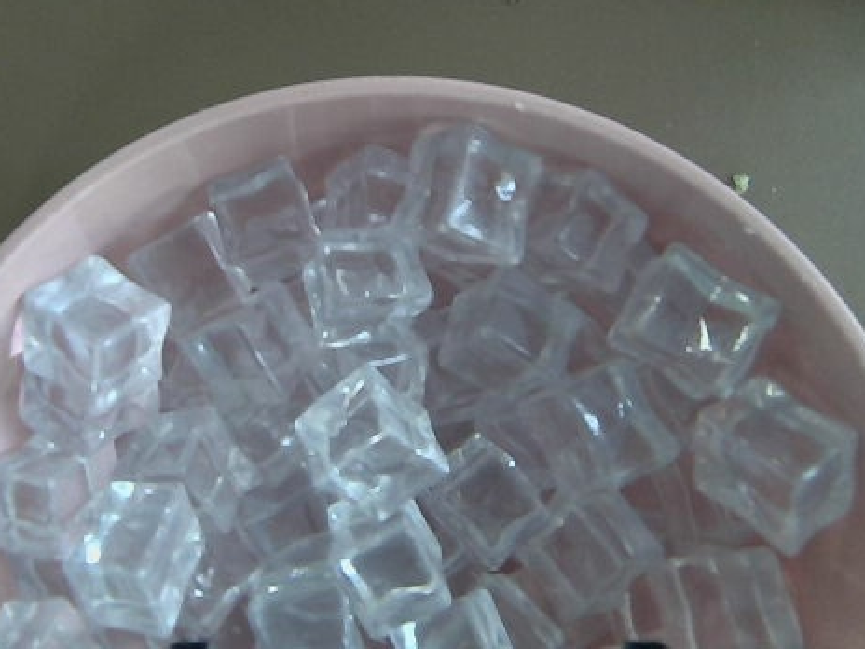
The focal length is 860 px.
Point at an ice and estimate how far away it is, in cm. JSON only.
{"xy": [774, 461], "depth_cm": 17.0}
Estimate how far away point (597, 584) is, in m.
0.206
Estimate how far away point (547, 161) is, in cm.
17.5
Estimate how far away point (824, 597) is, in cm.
18.0
